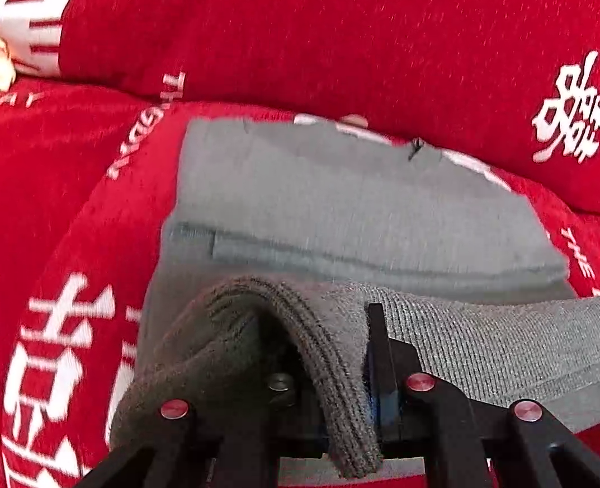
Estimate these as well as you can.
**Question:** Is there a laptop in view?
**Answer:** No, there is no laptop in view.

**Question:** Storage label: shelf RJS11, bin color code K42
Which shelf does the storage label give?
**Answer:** The label gives shelf RJS11.

**Question:** How far off is the red sofa cover at pixel (350, 28) from whoever took this picture, in centimeters?
**Answer:** 33.1cm

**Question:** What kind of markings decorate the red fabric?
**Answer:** The red fabric is decorated with white characters and lettering.

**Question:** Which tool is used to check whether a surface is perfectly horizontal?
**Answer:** A spirit level is used to check whether a surface is horizontal.

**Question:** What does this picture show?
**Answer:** A black gripper is holding part of a grey knit garment that lies on red fabric decorated with white characters.

